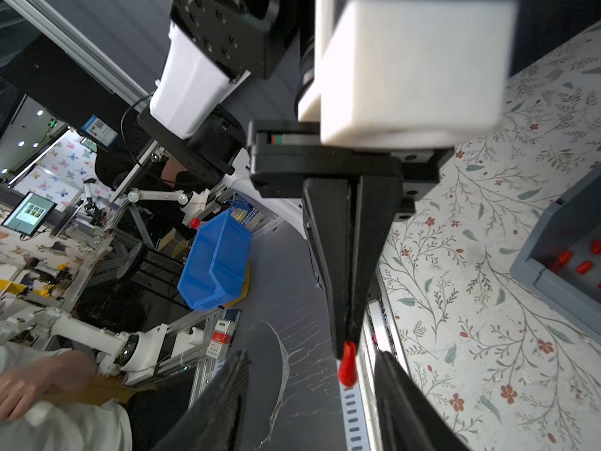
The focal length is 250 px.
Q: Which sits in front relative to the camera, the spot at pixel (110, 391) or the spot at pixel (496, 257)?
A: The spot at pixel (496, 257) is in front.
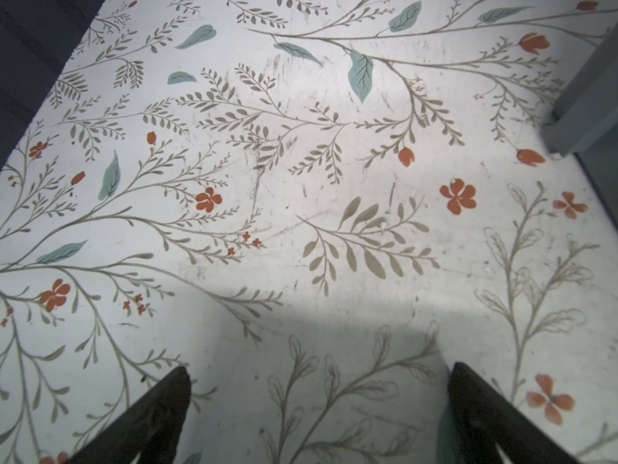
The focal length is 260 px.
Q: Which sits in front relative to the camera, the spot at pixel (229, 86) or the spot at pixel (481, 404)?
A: The spot at pixel (481, 404) is in front.
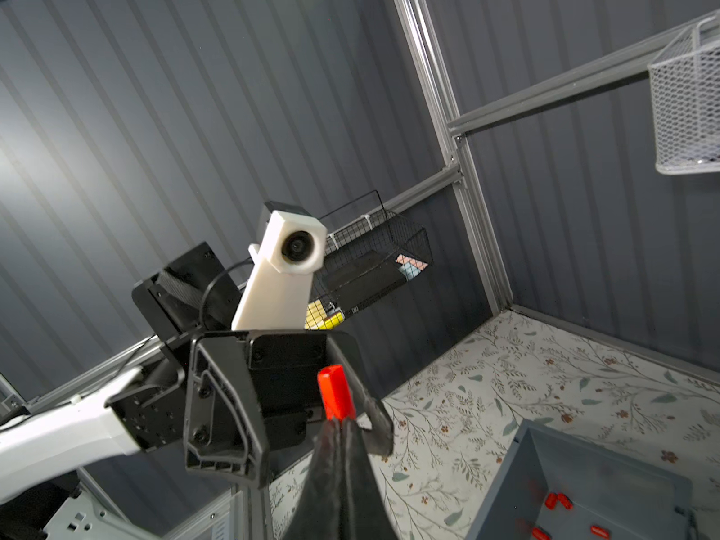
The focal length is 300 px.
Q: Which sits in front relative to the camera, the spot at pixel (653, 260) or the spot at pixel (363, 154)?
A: The spot at pixel (653, 260) is in front.
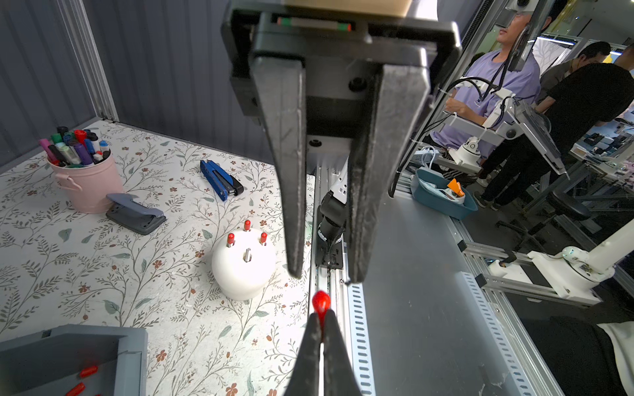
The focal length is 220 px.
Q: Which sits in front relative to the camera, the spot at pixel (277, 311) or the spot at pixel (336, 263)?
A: The spot at pixel (277, 311) is in front.
